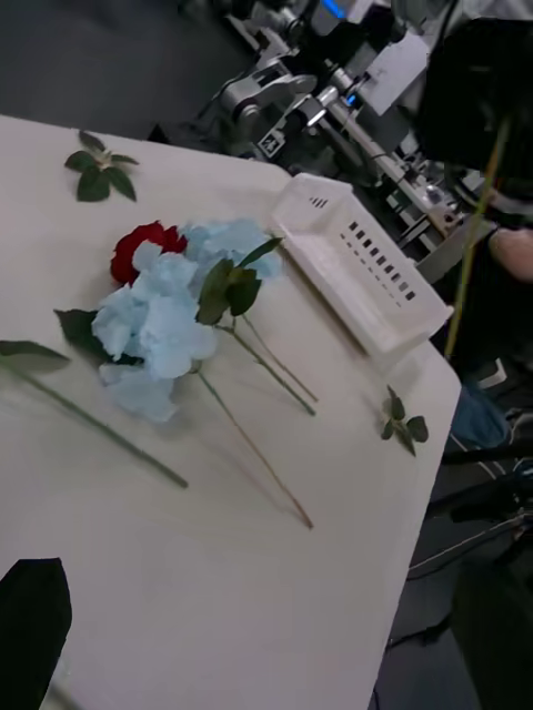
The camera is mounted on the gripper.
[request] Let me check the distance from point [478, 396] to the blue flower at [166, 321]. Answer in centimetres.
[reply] 138.1 cm.
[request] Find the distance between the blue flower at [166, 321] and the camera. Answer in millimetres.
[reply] 339 mm.
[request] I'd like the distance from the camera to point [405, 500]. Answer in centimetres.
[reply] 59.4 cm.
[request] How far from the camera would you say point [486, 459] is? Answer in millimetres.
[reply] 1384 mm.
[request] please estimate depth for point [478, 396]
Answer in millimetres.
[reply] 1456 mm.
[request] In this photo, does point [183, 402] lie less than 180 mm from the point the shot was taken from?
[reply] No.
